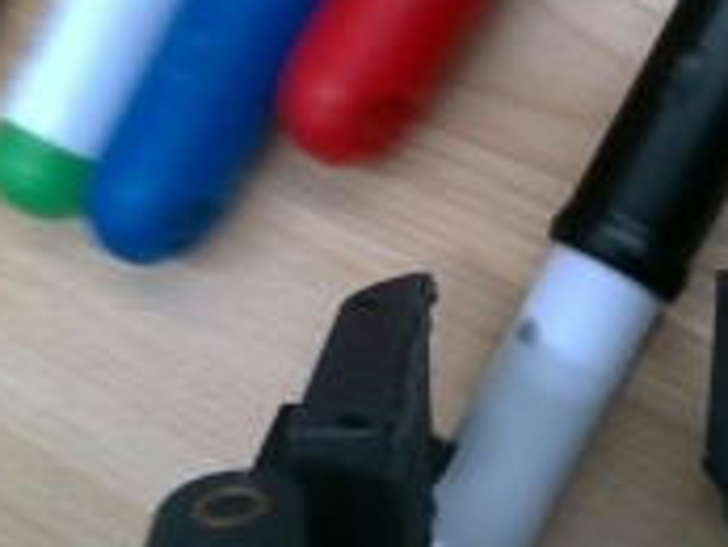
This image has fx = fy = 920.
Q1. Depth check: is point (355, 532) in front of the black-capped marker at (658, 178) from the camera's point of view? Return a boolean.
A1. true

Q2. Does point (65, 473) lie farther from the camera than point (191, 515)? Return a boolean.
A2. true

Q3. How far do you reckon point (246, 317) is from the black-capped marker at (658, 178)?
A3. around 2.2 inches

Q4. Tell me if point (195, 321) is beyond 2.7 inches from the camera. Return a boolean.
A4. true

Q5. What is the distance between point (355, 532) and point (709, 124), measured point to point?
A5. around 2.4 inches

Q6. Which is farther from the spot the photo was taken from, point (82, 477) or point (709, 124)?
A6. point (82, 477)

